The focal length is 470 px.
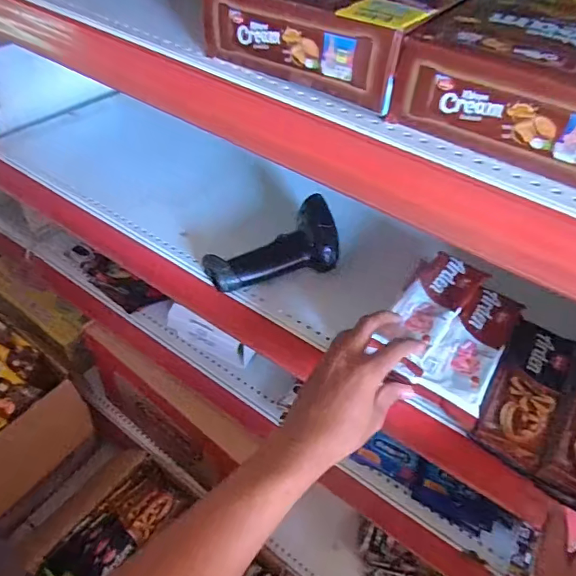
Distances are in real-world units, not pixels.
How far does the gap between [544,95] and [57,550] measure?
847mm

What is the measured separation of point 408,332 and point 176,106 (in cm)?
29.5

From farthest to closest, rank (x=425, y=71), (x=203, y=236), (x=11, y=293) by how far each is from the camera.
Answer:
1. (x=11, y=293)
2. (x=203, y=236)
3. (x=425, y=71)

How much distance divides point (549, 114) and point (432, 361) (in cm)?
25.2

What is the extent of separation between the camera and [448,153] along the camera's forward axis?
0.312 meters

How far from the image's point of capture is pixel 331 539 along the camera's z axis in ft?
2.745

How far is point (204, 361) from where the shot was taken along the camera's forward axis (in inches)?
28.79

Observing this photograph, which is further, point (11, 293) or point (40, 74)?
point (11, 293)

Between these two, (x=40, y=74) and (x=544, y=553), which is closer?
(x=544, y=553)

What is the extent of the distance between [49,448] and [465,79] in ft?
2.849

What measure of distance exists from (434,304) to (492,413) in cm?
11.9

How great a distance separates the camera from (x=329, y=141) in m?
0.401

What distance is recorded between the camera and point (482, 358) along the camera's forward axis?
459 mm

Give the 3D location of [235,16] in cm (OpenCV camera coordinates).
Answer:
(-3.8, -20.0, 34.8)

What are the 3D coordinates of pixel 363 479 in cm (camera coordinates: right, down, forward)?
(9.8, 25.0, 61.7)

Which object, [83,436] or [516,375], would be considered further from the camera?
[83,436]

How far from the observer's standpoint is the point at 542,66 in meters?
0.272

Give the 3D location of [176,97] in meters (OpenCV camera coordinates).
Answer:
(-0.096, -0.164, 0.409)

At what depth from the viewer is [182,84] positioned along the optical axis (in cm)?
41.4

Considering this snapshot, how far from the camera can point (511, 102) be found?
0.922 feet

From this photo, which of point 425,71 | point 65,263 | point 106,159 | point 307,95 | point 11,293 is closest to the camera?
point 425,71

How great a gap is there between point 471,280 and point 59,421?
0.731m

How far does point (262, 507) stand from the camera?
0.338 m
